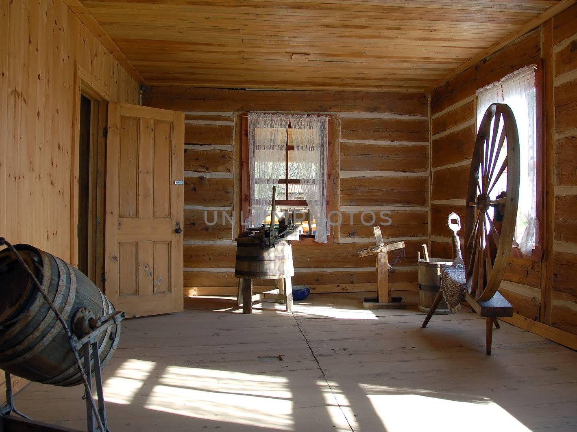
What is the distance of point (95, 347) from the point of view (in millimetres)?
1924

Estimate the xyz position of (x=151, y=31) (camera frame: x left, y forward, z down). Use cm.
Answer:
(139, 442, -187)

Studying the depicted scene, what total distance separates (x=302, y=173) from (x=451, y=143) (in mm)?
2080

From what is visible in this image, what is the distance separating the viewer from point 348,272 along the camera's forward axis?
6395 mm

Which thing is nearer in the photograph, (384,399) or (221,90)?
(384,399)

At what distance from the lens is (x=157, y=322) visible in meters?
4.65

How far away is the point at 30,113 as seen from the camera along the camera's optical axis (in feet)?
10.2

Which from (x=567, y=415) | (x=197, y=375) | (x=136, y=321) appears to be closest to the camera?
(x=567, y=415)

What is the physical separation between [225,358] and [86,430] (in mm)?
1337

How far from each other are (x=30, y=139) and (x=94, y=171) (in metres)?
1.69

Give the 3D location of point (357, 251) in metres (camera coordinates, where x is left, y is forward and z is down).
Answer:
(-1.02, 6.39, 0.53)

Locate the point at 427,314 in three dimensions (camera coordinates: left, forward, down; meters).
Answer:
(-1.55, 4.81, 1.10)

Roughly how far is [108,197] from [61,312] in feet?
10.3

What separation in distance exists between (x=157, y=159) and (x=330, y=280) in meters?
2.99

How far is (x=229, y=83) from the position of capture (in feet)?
20.0

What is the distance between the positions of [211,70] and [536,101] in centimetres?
375

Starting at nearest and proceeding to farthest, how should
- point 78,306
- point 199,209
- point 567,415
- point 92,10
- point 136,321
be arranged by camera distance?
1. point 78,306
2. point 567,415
3. point 92,10
4. point 136,321
5. point 199,209

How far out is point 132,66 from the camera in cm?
545

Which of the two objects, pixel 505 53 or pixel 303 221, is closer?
pixel 505 53

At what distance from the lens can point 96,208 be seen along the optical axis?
4.77 metres

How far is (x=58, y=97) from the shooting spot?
3.59m

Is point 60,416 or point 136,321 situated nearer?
point 60,416

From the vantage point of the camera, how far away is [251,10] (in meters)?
3.98
